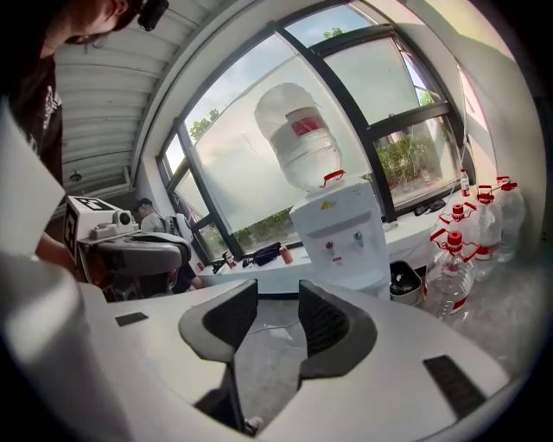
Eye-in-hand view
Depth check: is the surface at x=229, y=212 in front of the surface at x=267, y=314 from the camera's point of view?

No

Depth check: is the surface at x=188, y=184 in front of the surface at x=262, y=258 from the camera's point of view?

No

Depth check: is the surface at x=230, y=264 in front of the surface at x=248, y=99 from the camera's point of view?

No

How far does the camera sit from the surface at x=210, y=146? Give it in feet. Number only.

4.4

